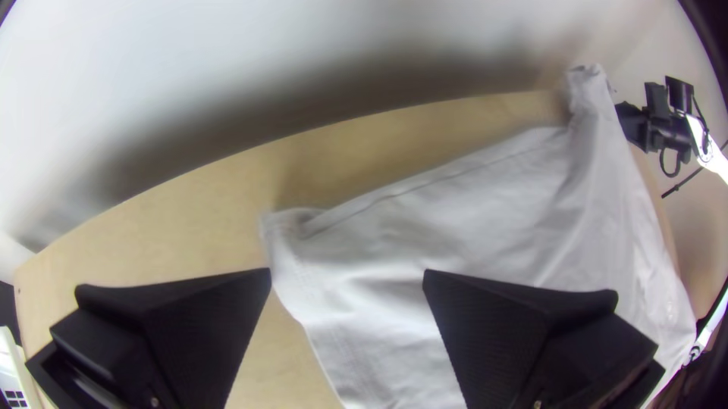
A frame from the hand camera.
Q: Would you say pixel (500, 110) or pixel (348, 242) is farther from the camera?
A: pixel (500, 110)
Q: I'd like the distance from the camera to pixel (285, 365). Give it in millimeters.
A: 126
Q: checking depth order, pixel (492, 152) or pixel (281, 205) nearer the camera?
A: pixel (281, 205)
